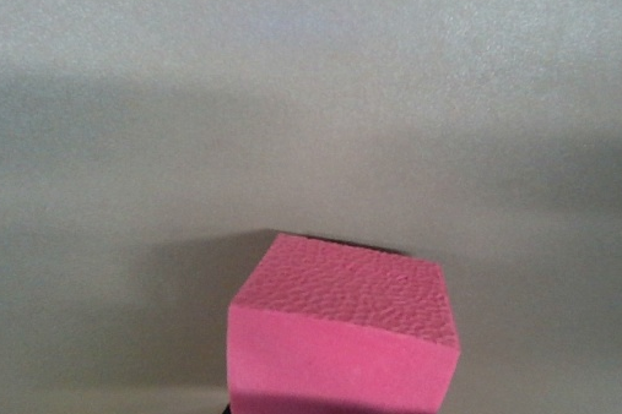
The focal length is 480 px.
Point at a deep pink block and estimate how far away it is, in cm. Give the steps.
Location: (342, 343)
Endpoints: (228, 353), (444, 394)
Size in pixels = sqrt((444 - 228)^2 + (394 - 353)^2) = 220 px
True size: about 5.7 cm
Distance = focal length * true size / size in pixels = 480 * 5.7 / 220 = 12.4 cm
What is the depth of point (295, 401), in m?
0.126
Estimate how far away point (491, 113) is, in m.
0.175
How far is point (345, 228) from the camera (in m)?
0.184
